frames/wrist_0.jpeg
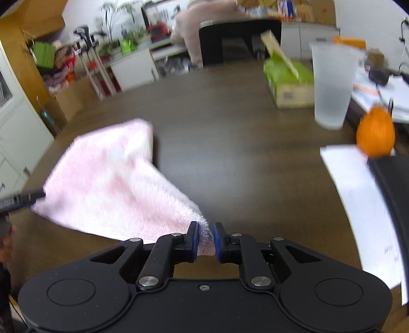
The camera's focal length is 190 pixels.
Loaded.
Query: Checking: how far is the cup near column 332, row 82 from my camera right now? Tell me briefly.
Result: Maybe 21.2 cm.
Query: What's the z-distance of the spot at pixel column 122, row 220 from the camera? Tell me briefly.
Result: 24.5 cm, roughly.
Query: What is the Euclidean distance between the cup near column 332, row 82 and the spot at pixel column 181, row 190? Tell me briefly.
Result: ~27.8 cm
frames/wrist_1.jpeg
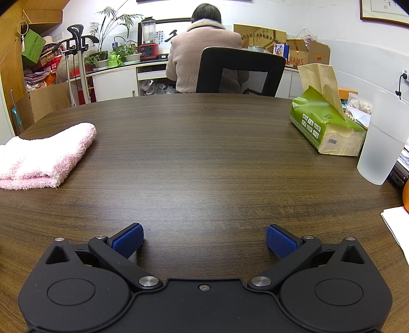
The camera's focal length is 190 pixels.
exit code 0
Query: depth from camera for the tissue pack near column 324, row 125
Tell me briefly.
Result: That's 24.1 cm.
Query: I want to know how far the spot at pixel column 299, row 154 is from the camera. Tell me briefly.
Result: 26.7 cm from the camera.
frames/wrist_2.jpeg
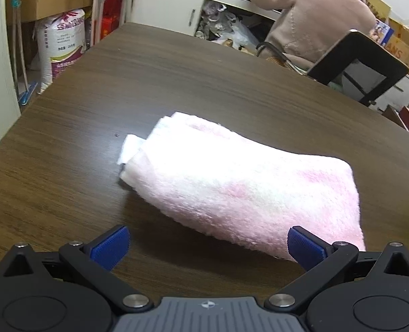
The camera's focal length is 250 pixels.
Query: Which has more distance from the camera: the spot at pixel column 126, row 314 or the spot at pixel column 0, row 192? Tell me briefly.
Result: The spot at pixel column 0, row 192 is more distant.
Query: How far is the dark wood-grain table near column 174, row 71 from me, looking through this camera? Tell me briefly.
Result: The camera is 38.2 cm from the dark wood-grain table near column 174, row 71.
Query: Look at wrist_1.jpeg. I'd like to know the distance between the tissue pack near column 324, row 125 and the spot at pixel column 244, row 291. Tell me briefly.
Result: Around 27.9 cm, point to point.
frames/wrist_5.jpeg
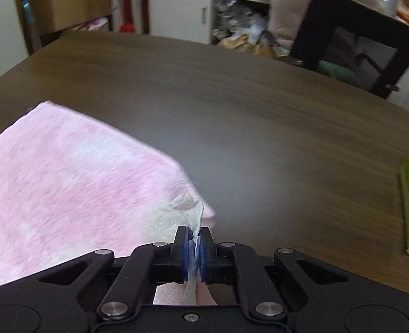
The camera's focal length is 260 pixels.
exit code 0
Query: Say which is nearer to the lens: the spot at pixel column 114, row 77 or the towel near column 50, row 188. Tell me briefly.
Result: The towel near column 50, row 188 is nearer the lens.
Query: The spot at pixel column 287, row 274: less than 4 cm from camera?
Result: No
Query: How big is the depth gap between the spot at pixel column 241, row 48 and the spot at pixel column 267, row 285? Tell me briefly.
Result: by 133.0 cm
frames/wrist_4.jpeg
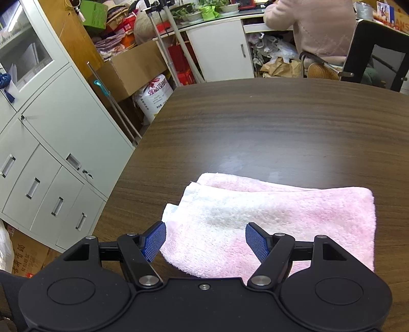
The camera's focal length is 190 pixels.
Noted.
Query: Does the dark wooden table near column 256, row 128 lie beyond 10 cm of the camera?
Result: Yes
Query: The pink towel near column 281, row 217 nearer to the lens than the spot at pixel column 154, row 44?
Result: Yes
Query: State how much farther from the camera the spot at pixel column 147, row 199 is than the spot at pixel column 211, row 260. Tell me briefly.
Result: The spot at pixel column 147, row 199 sits 11.7 cm further back.
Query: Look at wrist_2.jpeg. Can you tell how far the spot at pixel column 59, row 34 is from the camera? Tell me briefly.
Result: I'd estimate 113.7 cm.
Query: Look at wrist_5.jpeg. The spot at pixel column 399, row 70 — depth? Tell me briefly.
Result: The depth is 70.5 cm.
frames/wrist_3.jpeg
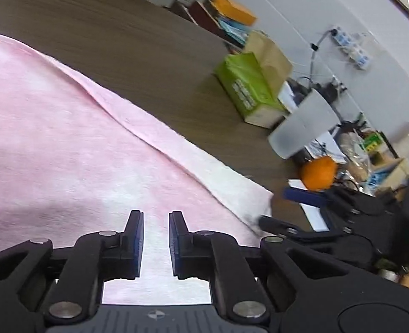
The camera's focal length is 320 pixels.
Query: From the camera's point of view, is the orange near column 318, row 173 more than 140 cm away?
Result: No
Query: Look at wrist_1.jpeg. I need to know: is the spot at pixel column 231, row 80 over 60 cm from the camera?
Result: Yes
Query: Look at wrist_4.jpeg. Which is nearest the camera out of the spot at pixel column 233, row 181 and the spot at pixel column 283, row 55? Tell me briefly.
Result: The spot at pixel column 233, row 181 is closest.
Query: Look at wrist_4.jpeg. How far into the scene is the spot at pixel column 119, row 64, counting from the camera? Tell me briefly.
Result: It's roughly 106.5 cm from the lens.
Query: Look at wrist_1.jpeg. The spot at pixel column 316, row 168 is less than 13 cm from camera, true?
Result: No
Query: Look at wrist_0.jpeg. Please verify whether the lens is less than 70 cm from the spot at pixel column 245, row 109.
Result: Yes
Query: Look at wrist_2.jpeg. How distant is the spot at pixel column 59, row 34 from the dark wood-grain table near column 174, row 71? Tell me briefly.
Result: It comes to 125.9 cm.
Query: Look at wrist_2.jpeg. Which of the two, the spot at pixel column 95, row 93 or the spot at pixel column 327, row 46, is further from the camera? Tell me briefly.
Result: The spot at pixel column 327, row 46 sits farther back.
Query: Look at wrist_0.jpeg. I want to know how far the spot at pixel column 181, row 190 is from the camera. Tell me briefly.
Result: It's roughly 26.5 cm from the lens.
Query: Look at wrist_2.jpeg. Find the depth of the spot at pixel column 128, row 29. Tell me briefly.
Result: 46.1 cm.
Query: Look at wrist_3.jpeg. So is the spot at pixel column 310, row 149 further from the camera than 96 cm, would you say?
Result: No
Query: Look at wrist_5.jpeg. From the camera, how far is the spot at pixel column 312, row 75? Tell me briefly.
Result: Close to 49.0 cm.
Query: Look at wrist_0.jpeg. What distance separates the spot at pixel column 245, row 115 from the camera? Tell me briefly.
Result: I'd estimate 34.5 cm.
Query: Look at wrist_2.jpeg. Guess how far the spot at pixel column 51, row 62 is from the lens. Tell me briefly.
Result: It's roughly 123.2 cm from the lens.
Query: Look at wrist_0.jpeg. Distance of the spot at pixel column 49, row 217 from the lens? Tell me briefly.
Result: Maybe 29.2 cm.
